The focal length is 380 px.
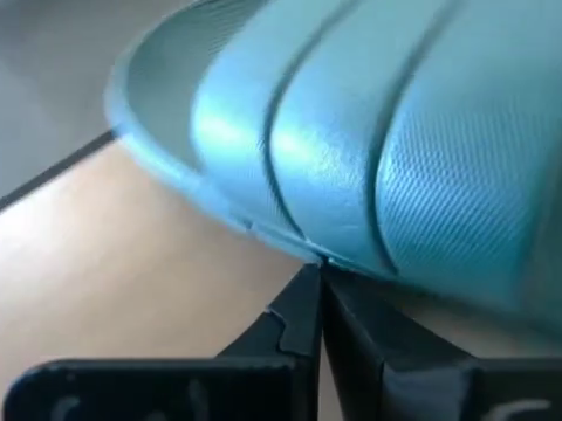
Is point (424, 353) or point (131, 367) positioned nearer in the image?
point (131, 367)

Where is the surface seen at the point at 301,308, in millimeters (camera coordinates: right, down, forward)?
(4, 20, 76)

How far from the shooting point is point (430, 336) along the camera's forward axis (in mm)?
64

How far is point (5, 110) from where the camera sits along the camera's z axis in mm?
1723

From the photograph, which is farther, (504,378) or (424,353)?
(424,353)

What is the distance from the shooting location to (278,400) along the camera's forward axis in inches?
1.39

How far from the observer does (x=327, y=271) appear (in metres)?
0.099

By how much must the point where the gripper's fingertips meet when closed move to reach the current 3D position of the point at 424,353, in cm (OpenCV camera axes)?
(1.1, 0.2, -5.1)

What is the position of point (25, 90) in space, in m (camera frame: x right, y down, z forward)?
(-1.188, -0.558, 1.766)

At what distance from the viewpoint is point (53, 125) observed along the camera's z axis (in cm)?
164.5

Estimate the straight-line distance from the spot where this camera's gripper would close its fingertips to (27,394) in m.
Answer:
0.082

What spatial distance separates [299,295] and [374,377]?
0.086 ft

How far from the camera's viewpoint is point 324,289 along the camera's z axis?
9.0 centimetres

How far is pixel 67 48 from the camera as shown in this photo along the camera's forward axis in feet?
6.147

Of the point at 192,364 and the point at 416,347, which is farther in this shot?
the point at 416,347

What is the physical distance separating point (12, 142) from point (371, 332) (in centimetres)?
197.1

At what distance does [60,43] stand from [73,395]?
7.587 feet

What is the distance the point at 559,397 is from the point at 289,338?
0.125 ft

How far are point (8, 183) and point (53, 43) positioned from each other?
0.818 metres

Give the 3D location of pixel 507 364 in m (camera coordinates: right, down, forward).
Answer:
(0.021, 0.014, 0.035)

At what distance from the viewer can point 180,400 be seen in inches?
1.40

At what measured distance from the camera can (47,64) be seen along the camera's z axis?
1831mm
